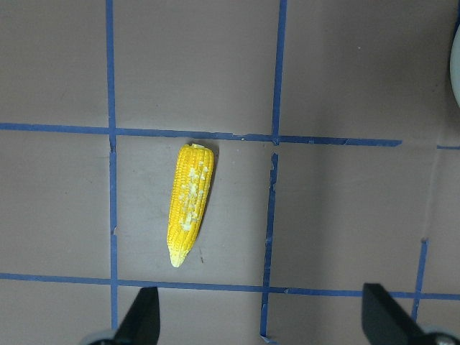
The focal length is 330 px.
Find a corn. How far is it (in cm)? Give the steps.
Pixel: (189, 203)
Edge pixels: (178, 267), (198, 145)
Apparent size = √((198 - 178)² + (267 - 145)²) = 124 px
Real size ≈ 18.2 cm
Depth = focal length · real size / apparent size = 330 · 18.2 / 124 = 48.4 cm
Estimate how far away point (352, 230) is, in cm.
50.7
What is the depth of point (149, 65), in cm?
46.8
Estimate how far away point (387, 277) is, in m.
0.52
